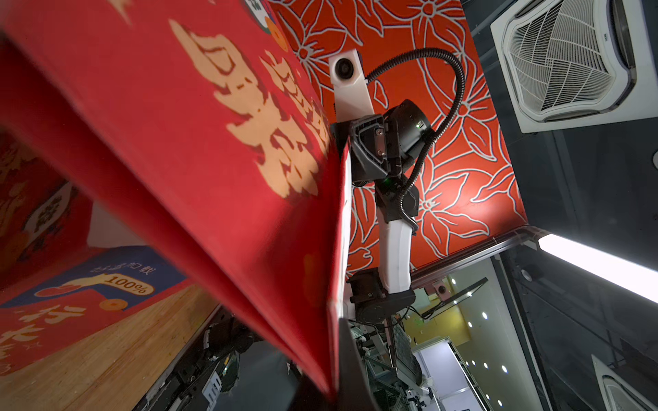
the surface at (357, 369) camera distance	0.07 metres
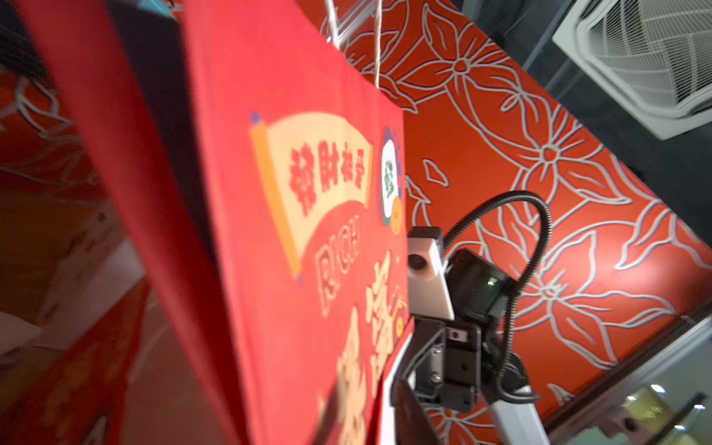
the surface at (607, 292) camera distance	0.67 metres
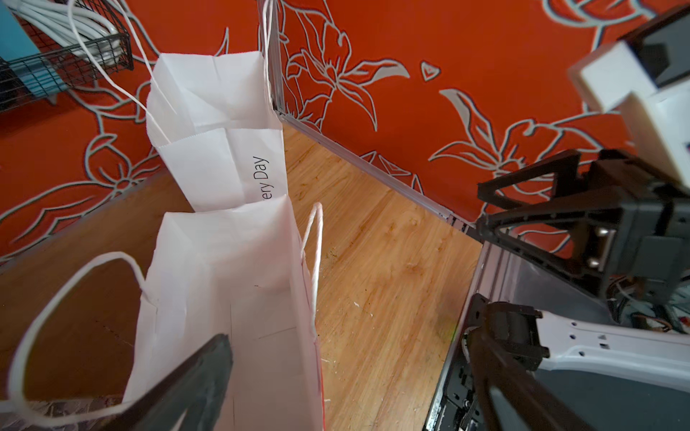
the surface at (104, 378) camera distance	0.36 metres
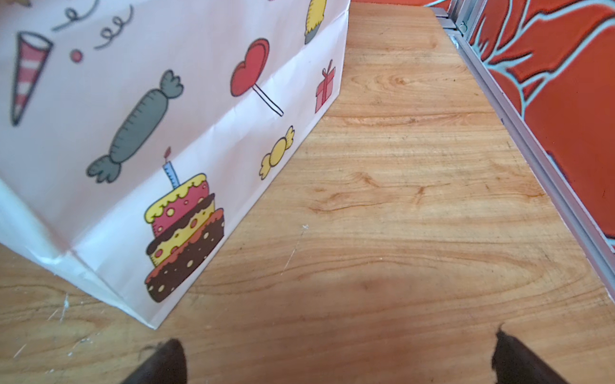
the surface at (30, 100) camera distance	0.08 metres
